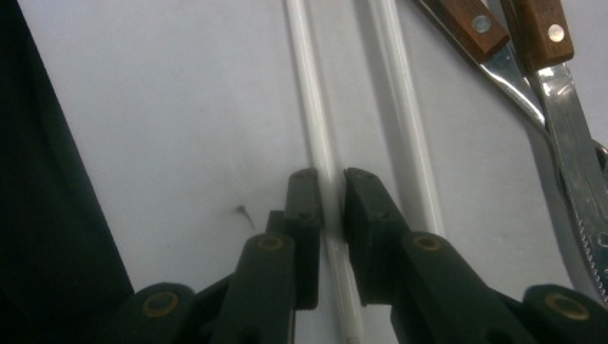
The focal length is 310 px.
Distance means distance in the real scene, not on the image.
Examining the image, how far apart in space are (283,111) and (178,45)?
4.3cm

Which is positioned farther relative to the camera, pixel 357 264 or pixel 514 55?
pixel 514 55

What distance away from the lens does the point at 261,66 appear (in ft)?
0.360

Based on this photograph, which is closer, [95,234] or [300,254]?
[300,254]

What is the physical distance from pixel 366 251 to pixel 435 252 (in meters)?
0.015

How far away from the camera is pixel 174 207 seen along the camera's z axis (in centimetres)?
10.9

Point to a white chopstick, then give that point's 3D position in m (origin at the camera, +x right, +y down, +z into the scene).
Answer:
(316,129), at (0.004, -0.015, 0.111)

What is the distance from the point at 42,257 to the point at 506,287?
17.1 centimetres

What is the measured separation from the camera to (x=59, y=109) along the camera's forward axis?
109 millimetres

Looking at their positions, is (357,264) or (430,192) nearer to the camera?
(357,264)

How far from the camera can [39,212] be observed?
11.2cm

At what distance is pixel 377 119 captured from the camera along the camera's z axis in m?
0.112

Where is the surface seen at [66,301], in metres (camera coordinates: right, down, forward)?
(-0.086, 0.047, 0.113)

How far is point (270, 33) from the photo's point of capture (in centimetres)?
11.0

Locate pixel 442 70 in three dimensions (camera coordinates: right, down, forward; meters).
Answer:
(0.050, -0.037, 0.112)

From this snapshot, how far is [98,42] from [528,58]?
0.149 m

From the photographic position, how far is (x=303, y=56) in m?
0.110

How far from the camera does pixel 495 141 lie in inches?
4.46
